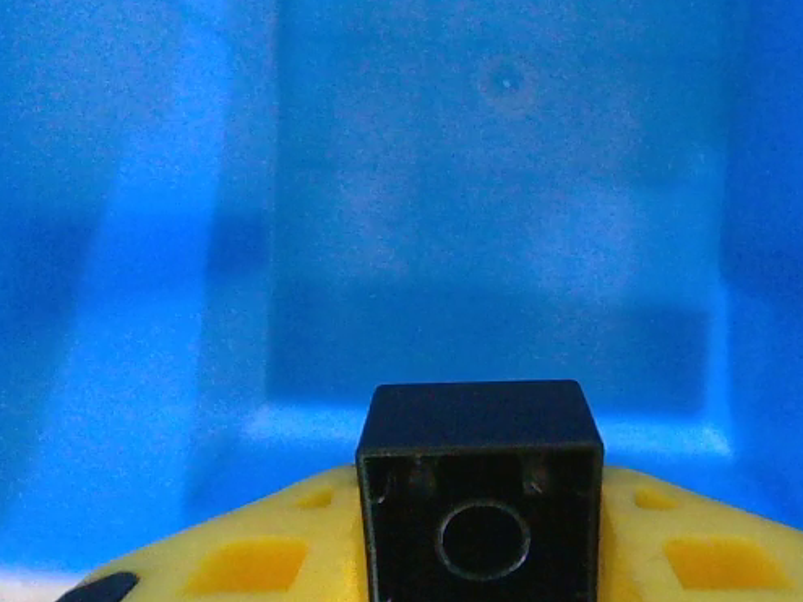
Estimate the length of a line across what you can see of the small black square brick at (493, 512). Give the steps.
Real size ≈ 2.9 cm
Endpoints: (364, 516), (599, 509)
Size in pixels = √((599 - 364)² + (516 - 509)²) = 235 px
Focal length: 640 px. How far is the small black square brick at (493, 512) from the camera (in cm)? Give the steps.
Distance from the camera = focal length · real size / size in pixels = 640 · 2.9 / 235 = 7.9 cm
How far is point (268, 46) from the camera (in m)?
0.167
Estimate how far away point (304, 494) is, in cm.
8.0
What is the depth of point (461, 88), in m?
0.170
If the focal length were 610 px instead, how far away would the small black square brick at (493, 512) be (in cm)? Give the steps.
Distance from the camera = focal length · real size / size in pixels = 610 · 2.9 / 235 = 7.5 cm
